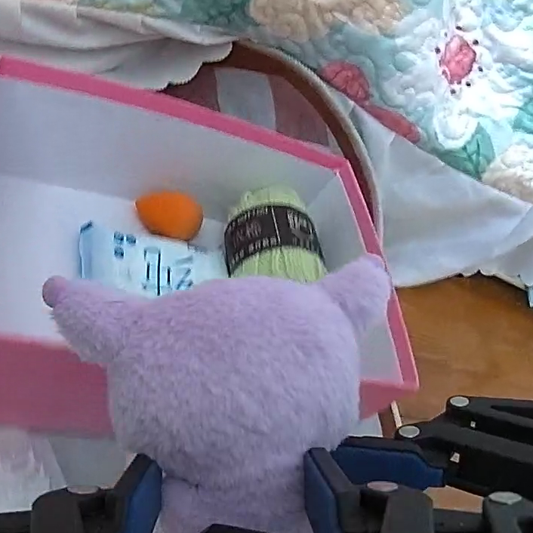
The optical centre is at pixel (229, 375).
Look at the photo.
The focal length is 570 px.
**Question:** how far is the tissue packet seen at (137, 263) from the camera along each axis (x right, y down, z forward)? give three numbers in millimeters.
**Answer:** (-63, -49, 391)

